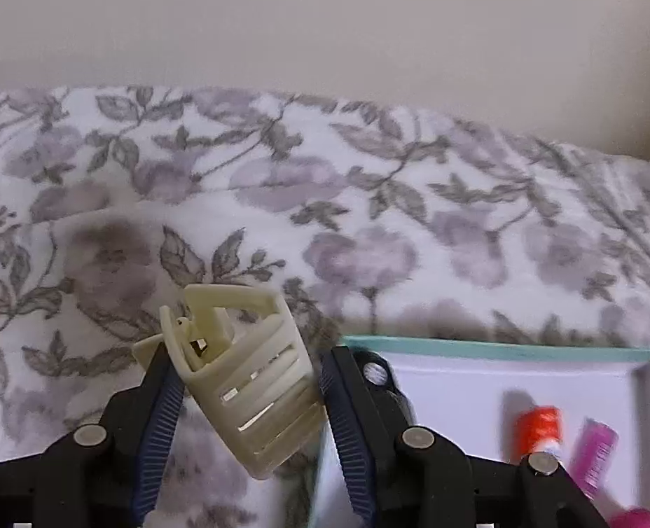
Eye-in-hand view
Query: Which is closer: the point at (30, 469), the point at (468, 20)?
Result: point at (30, 469)
Query: Say whether the point at (347, 297) sits closer to the lens than the point at (350, 340) does.
Result: no
Query: Need depth of the point at (520, 2) from the camera. Give it in centimetres. Digits only.
Result: 27.8
Query: Tell me: the point at (578, 379) or the point at (27, 71), which is nearer the camera?
Result: point at (578, 379)
Query: Tell me how far it is between the point at (468, 20) and the point at (578, 379). Give it in centimetres. Digits only.
Result: 27.6
Query: Quick check: how far is the point at (27, 71) from the point at (350, 340) (centimetres)? Digits only.
Result: 41.7
